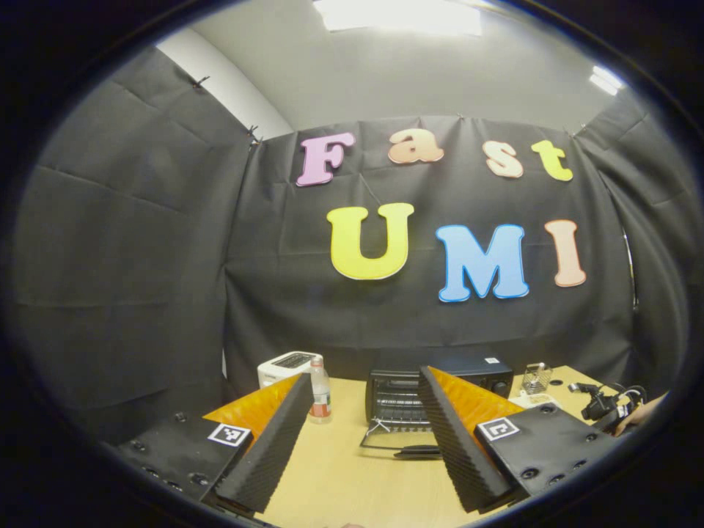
> In this picture, how far from the camera is the point at (362, 262)?
886 mm
> the point at (289, 183) or the black electric oven nearer to camera
the black electric oven
> From the camera's point of view, is the point at (515, 313) or the point at (474, 170) farther away?
the point at (474, 170)
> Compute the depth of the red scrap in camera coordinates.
not in the image
> closer to camera: the small bottle or the point at (228, 369)?
the small bottle
